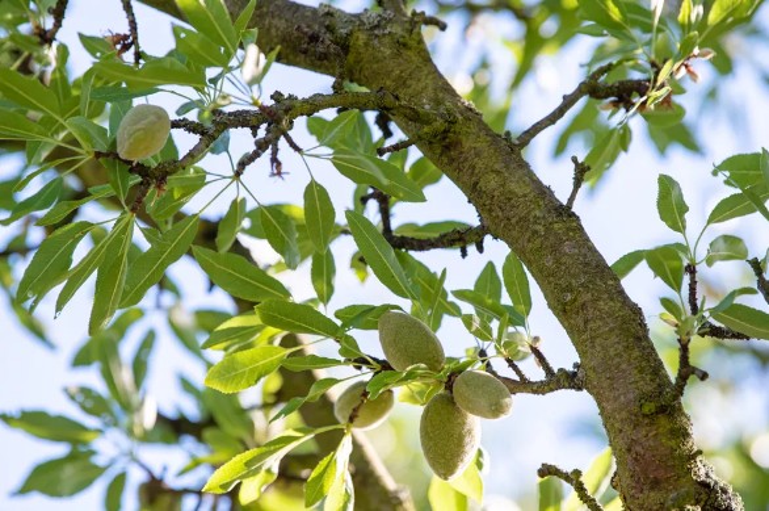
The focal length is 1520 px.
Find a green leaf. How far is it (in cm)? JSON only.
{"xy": [112, 275], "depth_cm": 63.7}
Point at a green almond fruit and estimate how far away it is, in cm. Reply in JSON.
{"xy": [448, 436], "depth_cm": 64.5}
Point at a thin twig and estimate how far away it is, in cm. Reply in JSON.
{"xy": [563, 105], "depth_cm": 72.2}
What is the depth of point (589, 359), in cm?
58.7
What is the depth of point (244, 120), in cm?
60.9
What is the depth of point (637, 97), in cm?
77.4
